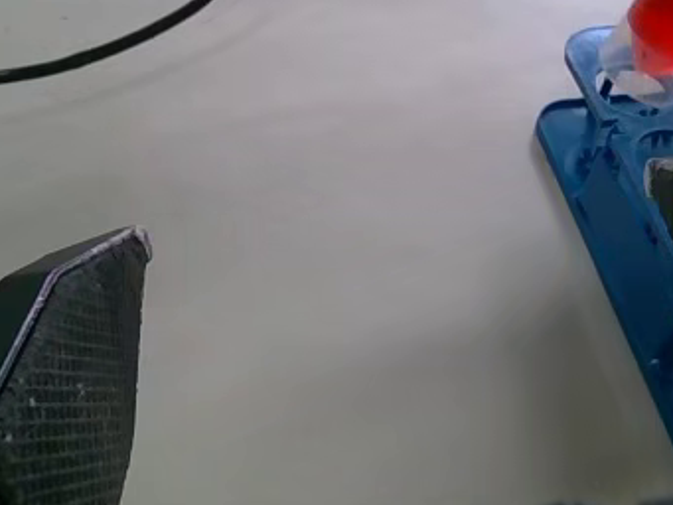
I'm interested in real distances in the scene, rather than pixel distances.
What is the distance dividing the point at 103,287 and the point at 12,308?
0.015 m

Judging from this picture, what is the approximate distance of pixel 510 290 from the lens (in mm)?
279

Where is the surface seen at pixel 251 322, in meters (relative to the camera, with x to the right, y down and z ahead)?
(-0.028, 0.023, 0.260)

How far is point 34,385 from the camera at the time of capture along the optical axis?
7.0 cm

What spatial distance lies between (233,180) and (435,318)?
0.091m

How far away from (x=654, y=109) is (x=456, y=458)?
0.133 m

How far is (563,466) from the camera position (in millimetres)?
242

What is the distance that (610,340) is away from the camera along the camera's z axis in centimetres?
27.1

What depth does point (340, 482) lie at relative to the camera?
0.767ft

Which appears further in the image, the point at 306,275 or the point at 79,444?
the point at 306,275

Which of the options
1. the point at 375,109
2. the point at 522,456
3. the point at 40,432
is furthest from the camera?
the point at 375,109

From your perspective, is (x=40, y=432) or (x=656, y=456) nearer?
(x=40, y=432)

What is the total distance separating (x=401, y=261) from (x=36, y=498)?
22.0 centimetres

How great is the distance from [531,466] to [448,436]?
0.026 m

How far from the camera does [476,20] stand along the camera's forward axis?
0.370 meters

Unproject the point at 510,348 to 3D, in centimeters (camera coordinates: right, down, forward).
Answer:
(5.8, 3.2, 26.5)

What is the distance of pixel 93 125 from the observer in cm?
29.8

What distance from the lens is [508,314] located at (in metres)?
0.273

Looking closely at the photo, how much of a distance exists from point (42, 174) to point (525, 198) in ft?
0.605

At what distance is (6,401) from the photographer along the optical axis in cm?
6.5

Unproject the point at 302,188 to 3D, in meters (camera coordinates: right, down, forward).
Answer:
(-0.013, -0.025, 0.296)

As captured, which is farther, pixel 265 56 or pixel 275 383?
pixel 265 56

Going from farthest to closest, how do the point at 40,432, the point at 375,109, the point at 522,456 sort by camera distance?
the point at 375,109, the point at 522,456, the point at 40,432
